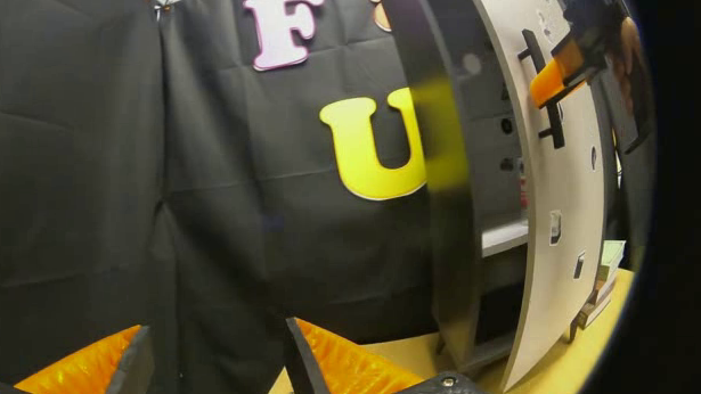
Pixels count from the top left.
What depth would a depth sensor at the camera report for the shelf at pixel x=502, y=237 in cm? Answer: 60.7 centimetres
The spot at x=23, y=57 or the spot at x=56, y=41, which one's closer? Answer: The spot at x=23, y=57
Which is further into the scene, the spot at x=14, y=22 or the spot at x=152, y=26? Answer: The spot at x=152, y=26
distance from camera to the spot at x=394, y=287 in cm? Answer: 106.8 centimetres
